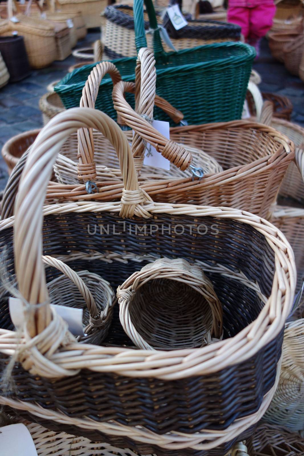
Prompt: The pink trousers near (x=252, y=20) vs the wicker basket near (x=179, y=39), which is nearer the lens?
Response: wicker basket

Prompt: how far is the pink trousers near (x=252, y=20) from the wicker basket near (x=179, y=39) in real life
(Unit: meters) Just the number.
Response: 0.91

